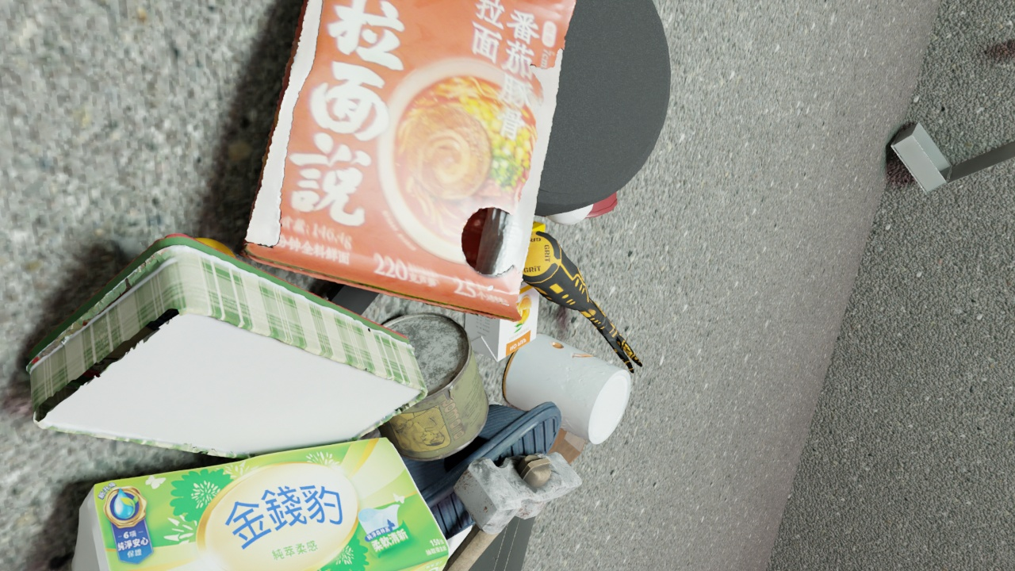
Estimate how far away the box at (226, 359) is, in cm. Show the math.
Endpoints: (47, 336), (423, 397)
Physical span ≈ 22.1 cm
Span in the image = √((423 − 47)² + (397 − 336)²) = 381 px
Focal length ≈ 730 px
Distance = focal length × physical span / span in the image = 730 × 22.1 / 381 = 42.3 cm
